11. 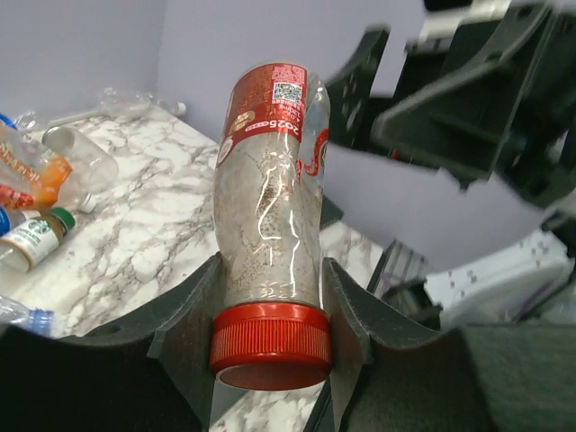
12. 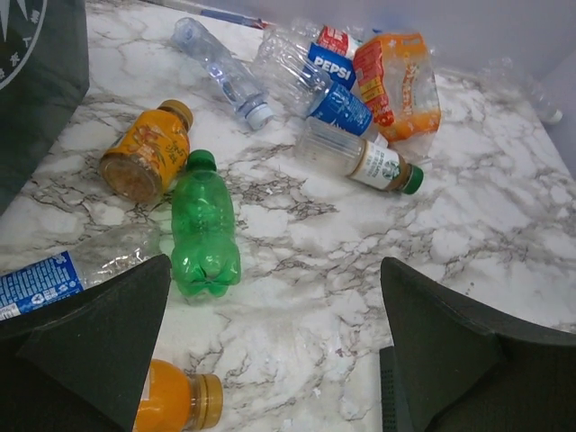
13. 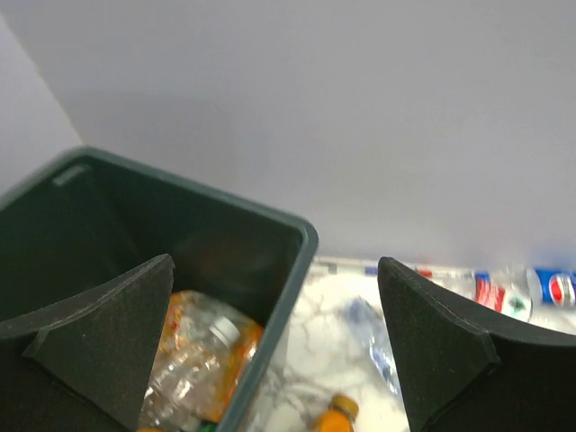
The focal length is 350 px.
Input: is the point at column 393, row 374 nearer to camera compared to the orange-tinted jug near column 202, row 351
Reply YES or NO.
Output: NO
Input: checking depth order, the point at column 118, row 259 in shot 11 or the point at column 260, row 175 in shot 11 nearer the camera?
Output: The point at column 260, row 175 in shot 11, by the look of it.
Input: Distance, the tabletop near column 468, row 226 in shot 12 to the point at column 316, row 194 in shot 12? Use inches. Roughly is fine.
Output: approx 10 inches
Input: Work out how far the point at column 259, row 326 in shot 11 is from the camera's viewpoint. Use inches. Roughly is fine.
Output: Depth: 4 inches.
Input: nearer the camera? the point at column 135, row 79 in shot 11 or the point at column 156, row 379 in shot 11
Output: The point at column 156, row 379 in shot 11, I think.
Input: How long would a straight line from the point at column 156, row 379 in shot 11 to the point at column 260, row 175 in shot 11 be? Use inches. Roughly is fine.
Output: Roughly 3 inches.
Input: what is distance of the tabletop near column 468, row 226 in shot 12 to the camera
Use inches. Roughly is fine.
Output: The tabletop near column 468, row 226 in shot 12 sits about 20 inches away.
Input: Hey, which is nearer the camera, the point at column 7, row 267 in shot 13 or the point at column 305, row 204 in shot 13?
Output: The closer one is the point at column 7, row 267 in shot 13.
